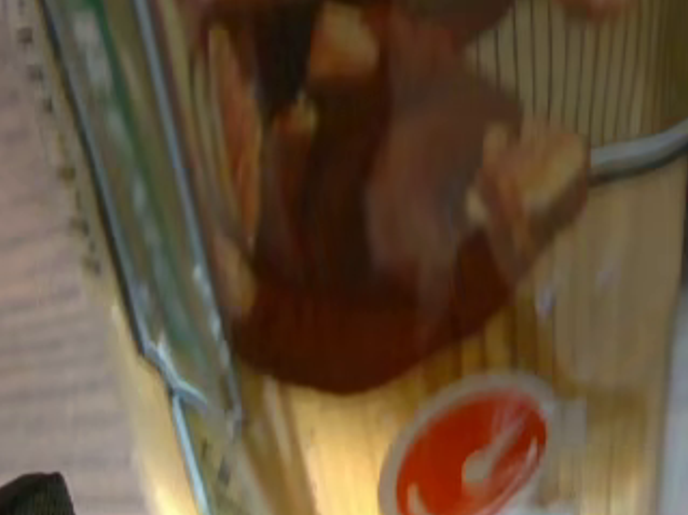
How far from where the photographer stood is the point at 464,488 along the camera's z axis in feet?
0.222

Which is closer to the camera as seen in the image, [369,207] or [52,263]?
[369,207]

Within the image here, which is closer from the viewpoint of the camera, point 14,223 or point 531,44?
point 531,44

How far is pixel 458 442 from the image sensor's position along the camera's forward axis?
0.215 feet

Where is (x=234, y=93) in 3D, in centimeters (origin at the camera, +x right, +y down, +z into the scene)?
(-0.8, -1.3, 5.7)

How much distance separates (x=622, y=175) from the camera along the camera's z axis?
6.4 centimetres

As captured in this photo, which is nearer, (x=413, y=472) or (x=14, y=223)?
(x=413, y=472)

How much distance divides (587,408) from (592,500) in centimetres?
1.3

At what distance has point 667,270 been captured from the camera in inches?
2.88

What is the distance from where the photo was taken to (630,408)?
0.075 metres

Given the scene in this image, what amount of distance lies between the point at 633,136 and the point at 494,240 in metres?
0.017

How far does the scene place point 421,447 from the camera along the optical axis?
6.5cm

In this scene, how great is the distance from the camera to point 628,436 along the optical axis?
7.6 cm

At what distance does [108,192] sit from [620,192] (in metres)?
0.050

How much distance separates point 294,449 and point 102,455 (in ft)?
0.281

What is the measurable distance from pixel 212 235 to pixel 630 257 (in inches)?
1.59

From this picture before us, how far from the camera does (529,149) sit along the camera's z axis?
0.059m

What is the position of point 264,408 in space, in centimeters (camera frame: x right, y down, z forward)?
(-0.7, 1.4, 6.8)

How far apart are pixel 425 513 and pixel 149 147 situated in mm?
43

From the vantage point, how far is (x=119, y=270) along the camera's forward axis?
81 millimetres

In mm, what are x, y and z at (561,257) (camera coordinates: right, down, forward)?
(20, 0, 63)
